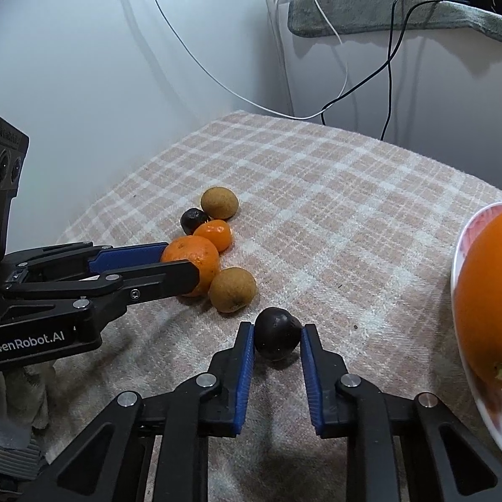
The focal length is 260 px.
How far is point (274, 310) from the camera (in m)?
0.120
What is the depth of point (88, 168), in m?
0.269
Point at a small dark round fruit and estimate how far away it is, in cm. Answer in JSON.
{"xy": [276, 338], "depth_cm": 11.3}
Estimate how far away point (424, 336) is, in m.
0.120
